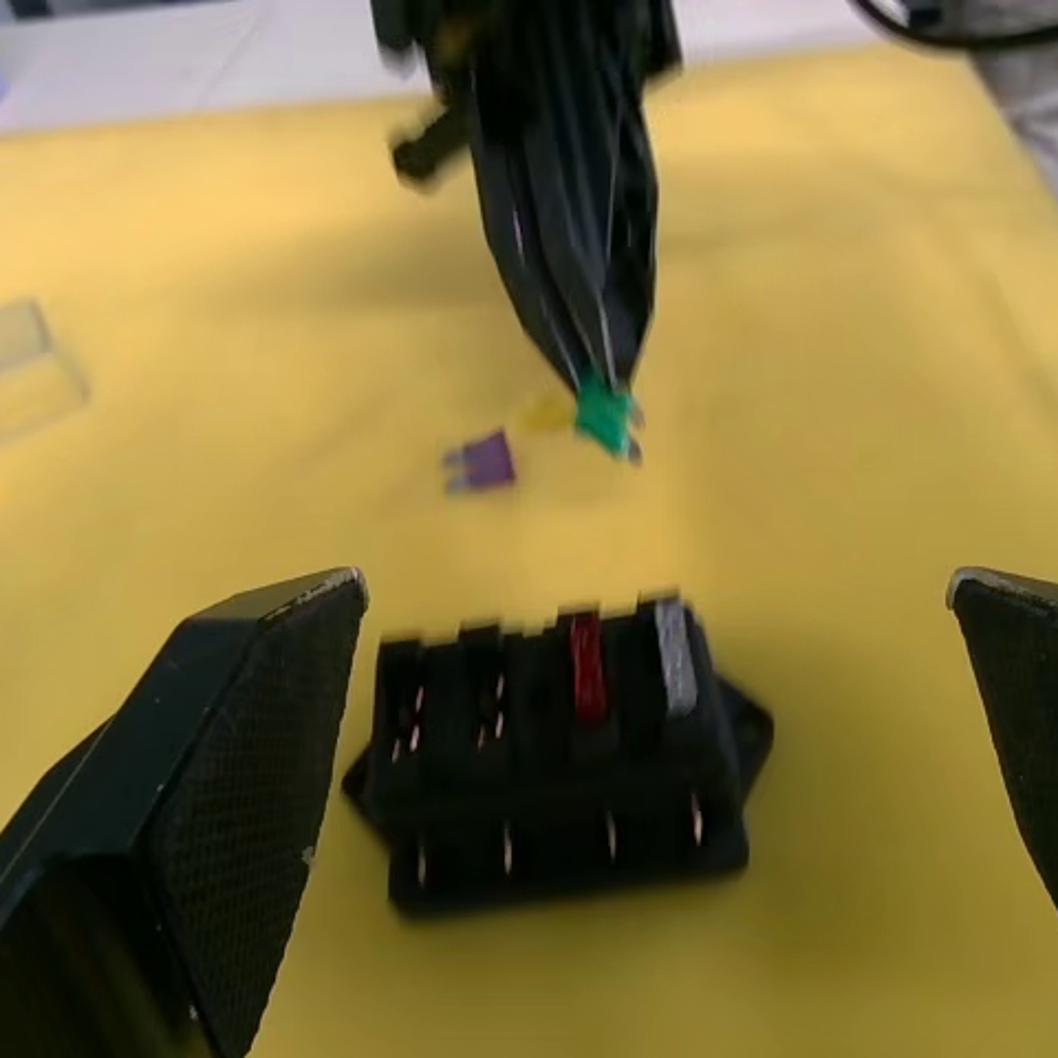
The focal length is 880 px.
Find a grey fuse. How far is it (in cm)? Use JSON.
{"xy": [675, 655], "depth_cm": 14.7}
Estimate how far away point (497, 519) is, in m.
0.221
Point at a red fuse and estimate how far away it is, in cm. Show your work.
Location: (583, 660)
Endpoints: (583, 611), (592, 723)
Size in the image = √((592 - 583)² + (723 - 611)²) = 112 px
Physical size ≈ 2.0 cm
Depth = focal length × physical size / size in the image = 880 × 2.0 / 112 = 15.7 cm
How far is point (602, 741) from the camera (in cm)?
14.1
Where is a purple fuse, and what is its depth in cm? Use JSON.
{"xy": [483, 463], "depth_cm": 23.1}
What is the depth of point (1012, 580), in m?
0.093
